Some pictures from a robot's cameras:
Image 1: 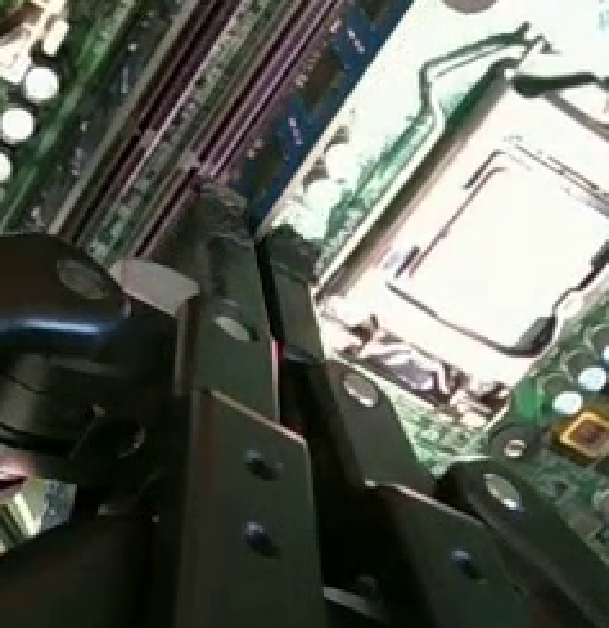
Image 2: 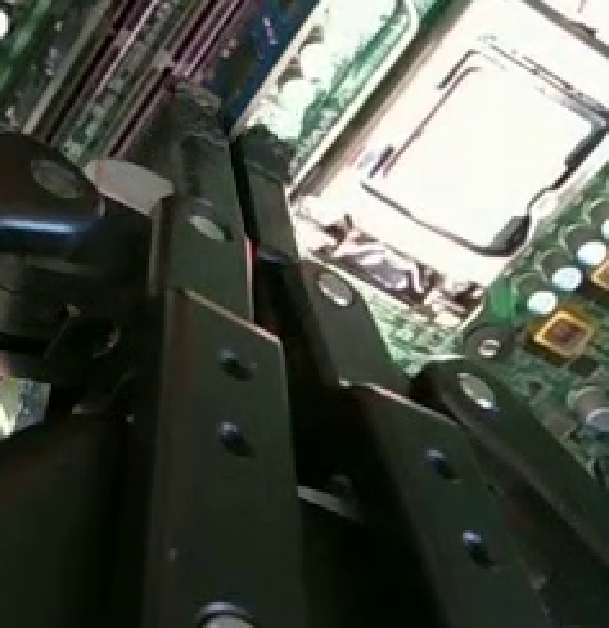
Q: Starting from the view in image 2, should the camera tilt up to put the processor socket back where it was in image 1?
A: Yes
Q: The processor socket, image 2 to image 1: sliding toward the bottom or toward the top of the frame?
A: Toward the bottom
